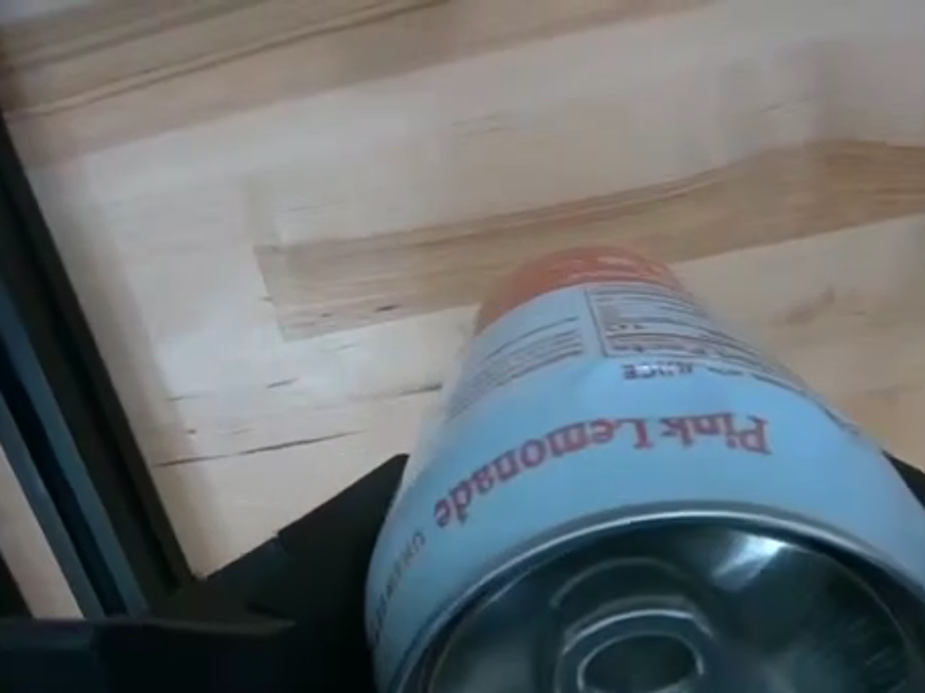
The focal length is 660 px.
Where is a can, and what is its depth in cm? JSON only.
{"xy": [661, 561], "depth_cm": 6.1}
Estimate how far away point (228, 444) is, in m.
0.184
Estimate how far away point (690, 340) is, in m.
0.078
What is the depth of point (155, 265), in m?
0.169
